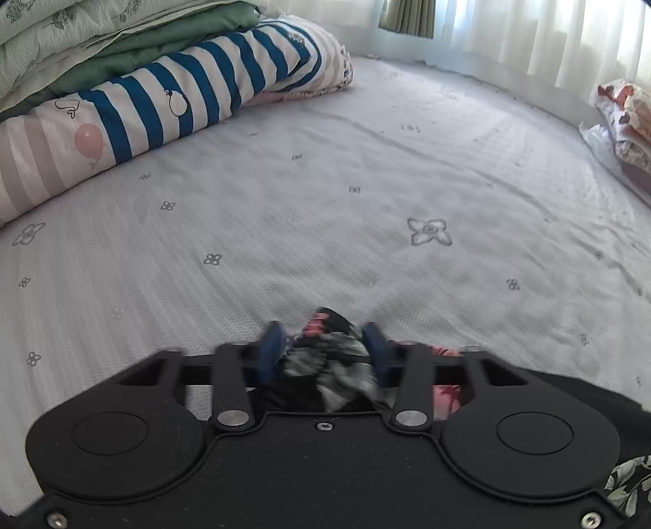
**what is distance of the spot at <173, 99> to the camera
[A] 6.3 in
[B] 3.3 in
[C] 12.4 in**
[C] 12.4 in

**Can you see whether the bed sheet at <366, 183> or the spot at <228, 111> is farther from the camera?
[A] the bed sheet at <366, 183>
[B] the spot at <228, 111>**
[B] the spot at <228, 111>

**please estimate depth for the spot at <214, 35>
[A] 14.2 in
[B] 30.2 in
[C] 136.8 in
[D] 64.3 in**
[A] 14.2 in

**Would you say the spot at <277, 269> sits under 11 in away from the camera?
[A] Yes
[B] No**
[A] Yes

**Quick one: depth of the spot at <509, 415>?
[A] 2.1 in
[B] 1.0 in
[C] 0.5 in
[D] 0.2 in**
[A] 2.1 in

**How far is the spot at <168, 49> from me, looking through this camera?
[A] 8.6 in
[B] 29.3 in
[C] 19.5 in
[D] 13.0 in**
[D] 13.0 in

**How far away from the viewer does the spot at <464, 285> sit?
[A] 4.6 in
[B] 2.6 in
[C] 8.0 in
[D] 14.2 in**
[C] 8.0 in

